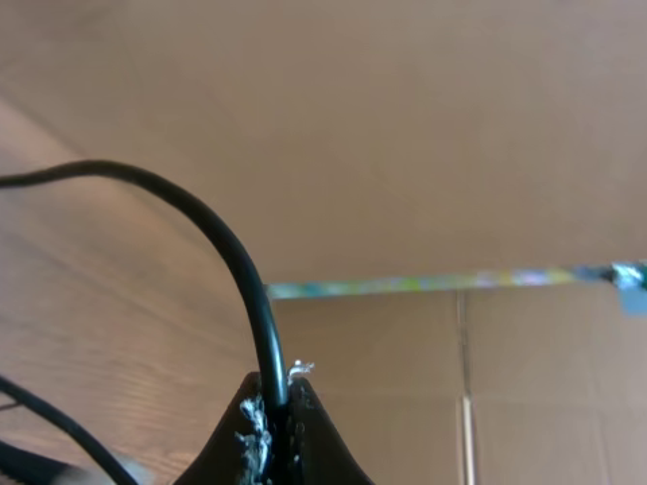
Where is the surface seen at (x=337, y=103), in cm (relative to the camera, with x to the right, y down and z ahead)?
(1.5, -16.1, 50.9)

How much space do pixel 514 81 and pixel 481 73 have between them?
1.39 inches

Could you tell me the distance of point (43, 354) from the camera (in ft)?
1.745

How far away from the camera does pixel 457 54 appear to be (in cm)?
44.2

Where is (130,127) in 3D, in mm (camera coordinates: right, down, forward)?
(-262, -156, 571)

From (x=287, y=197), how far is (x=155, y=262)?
0.259 meters

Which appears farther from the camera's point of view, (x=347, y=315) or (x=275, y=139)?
(x=347, y=315)

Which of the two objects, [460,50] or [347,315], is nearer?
[460,50]

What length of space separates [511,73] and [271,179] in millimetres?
340

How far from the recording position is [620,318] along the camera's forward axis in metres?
0.765

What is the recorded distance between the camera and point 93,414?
1.930ft

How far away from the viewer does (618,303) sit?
77.7 centimetres

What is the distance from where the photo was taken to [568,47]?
427 mm

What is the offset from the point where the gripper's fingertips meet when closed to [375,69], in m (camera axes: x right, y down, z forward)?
(0.063, -0.215, 0.370)

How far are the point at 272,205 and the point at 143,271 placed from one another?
0.242 metres

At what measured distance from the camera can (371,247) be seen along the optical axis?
81.2cm

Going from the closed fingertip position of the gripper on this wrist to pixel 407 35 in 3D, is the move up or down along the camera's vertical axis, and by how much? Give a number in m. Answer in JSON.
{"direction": "up", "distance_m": 0.232}

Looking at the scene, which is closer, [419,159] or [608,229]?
[419,159]

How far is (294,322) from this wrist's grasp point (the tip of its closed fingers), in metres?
0.964

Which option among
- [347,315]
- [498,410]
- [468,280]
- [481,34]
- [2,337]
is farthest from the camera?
[347,315]

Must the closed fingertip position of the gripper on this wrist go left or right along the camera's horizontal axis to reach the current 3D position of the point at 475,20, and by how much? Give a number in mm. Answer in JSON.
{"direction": "right", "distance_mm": 146}

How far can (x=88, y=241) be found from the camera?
24.13 inches

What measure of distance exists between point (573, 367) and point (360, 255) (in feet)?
1.307

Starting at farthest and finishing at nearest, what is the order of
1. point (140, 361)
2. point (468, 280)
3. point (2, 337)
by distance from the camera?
1. point (468, 280)
2. point (140, 361)
3. point (2, 337)

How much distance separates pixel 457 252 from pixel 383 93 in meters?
0.396

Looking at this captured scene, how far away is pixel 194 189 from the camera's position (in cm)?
69.2

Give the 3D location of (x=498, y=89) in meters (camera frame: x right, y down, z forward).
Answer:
(0.182, -0.160, 0.475)
